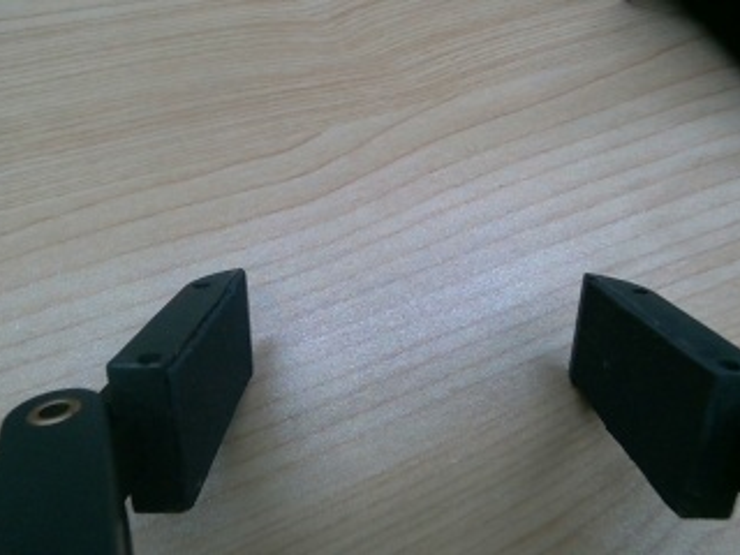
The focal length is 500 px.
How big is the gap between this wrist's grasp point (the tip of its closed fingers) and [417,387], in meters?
0.018

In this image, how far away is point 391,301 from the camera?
4.53 inches

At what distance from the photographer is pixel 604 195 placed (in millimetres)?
131

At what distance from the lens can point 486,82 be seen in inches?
5.99

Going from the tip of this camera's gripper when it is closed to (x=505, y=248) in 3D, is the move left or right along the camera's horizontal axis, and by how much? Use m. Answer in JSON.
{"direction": "right", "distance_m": 0.024}

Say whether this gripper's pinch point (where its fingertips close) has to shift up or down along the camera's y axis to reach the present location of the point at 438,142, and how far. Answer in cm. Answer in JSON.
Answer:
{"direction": "up", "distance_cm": 4.5}

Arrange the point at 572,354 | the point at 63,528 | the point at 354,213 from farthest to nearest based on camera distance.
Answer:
1. the point at 354,213
2. the point at 572,354
3. the point at 63,528

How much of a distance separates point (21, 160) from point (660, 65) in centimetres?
18.9

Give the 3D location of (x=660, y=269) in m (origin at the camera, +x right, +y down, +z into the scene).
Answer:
(0.069, -0.002, 0.119)

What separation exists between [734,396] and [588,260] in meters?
0.063

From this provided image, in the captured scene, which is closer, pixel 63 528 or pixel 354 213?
pixel 63 528

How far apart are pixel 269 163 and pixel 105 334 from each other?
2.32 inches

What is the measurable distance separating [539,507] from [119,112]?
0.146 meters

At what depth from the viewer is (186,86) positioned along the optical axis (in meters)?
0.148

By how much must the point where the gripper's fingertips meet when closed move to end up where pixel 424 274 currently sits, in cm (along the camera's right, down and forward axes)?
(0.4, -0.8, 0.5)

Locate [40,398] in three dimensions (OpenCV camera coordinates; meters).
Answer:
(-0.043, 0.016, 0.064)

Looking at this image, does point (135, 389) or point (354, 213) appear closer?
point (135, 389)

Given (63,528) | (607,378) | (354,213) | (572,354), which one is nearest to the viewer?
(63,528)

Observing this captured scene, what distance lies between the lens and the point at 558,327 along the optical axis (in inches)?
4.43

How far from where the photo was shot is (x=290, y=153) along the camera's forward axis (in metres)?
0.136

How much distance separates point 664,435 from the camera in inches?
2.73

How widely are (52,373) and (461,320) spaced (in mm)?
89

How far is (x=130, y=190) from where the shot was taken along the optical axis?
5.07 inches

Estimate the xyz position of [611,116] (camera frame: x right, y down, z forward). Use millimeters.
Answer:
(70, -47, 145)

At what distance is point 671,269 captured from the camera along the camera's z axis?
0.119 meters

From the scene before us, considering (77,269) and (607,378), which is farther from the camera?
(77,269)

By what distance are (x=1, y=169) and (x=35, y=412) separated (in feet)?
0.326
